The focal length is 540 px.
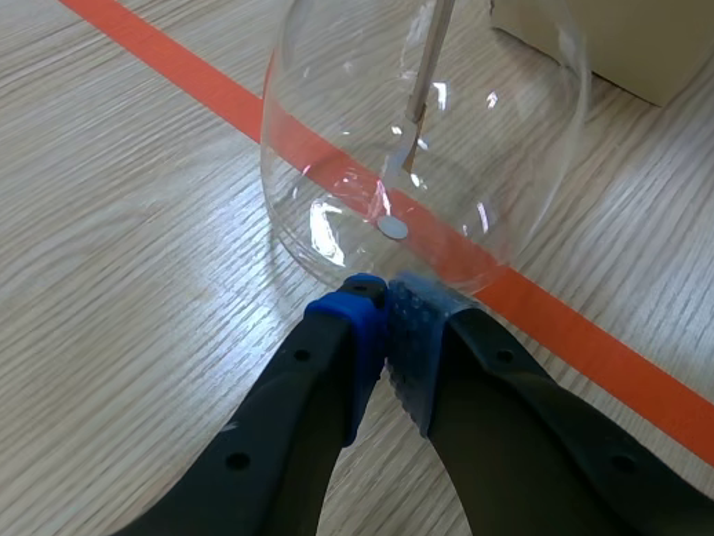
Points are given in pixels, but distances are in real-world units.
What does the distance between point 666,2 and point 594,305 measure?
0.455 ft

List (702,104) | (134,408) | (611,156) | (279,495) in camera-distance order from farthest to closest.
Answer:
1. (702,104)
2. (611,156)
3. (134,408)
4. (279,495)

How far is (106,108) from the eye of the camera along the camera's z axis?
221 millimetres

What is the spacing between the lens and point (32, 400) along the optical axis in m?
0.153

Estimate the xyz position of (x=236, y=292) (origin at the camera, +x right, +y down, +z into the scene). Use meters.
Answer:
(-0.040, 0.008, 0.179)

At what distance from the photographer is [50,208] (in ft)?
0.624

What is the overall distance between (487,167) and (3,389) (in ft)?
0.585

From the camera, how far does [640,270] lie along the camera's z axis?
20.4cm

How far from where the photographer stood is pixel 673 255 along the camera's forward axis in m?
0.209

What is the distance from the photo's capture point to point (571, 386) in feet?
0.569

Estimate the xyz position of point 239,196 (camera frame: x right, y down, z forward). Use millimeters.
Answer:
(-44, -27, 202)

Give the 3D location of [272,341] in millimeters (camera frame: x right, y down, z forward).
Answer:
(-27, 23, 171)

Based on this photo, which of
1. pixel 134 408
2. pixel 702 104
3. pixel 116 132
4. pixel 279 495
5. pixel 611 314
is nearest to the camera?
pixel 279 495

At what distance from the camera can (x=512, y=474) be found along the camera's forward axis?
8.2 centimetres

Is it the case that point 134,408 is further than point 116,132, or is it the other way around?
point 116,132

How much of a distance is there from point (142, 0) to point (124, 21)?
19 millimetres

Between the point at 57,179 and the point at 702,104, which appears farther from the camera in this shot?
the point at 702,104

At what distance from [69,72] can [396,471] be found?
0.696 ft

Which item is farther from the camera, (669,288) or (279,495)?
(669,288)

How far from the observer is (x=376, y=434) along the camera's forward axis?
0.518 feet

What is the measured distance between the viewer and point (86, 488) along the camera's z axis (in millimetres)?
142

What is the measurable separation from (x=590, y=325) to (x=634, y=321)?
0.68 inches
